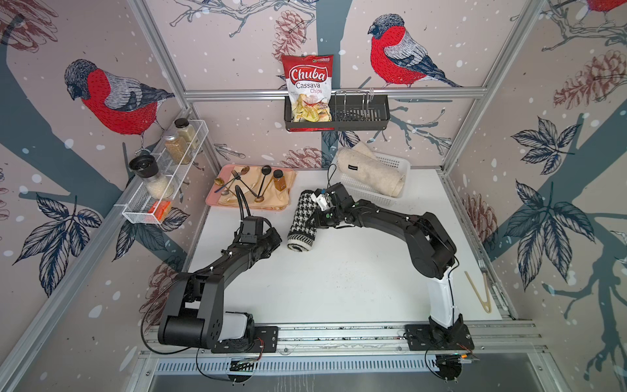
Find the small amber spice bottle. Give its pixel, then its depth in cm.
(280, 184), 109.9 cm
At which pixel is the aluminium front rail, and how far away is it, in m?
(328, 340), 0.758 m
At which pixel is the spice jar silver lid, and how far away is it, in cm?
(177, 147), 76.3 cm
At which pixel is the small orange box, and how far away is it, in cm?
(159, 209), 66.9 cm
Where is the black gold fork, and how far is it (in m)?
(235, 174), 1.202 m
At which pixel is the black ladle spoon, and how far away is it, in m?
(266, 170), 1.216 m
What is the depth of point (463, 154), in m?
1.16
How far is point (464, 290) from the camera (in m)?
0.86
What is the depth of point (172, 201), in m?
0.71
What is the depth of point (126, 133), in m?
0.70
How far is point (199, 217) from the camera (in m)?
1.10
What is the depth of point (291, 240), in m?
0.85
